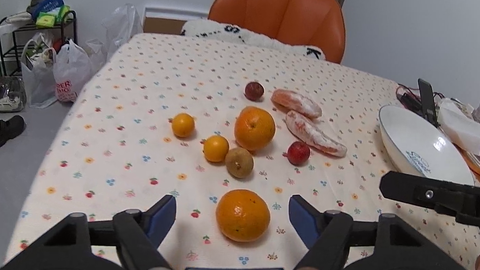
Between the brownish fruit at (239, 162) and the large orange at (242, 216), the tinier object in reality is the brownish fruit.
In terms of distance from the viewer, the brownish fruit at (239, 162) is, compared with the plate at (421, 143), closer.
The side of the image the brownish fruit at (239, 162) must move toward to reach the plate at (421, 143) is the right.
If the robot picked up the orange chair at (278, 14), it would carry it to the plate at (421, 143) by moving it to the right in the frame.
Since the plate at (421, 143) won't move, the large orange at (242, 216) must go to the right in the image to meet it.
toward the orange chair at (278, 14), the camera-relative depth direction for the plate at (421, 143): farther
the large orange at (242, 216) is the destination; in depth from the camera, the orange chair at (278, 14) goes closer
